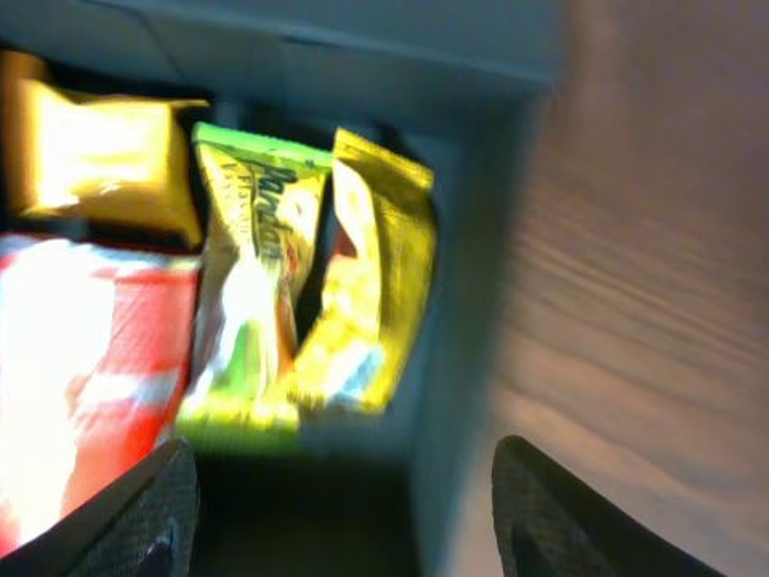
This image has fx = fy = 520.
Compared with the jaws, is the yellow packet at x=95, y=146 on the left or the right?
left

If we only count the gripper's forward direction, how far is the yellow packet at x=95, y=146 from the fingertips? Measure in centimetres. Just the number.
11.9

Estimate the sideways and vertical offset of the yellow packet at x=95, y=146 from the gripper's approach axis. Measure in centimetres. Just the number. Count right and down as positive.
[-8.9, -3.9]

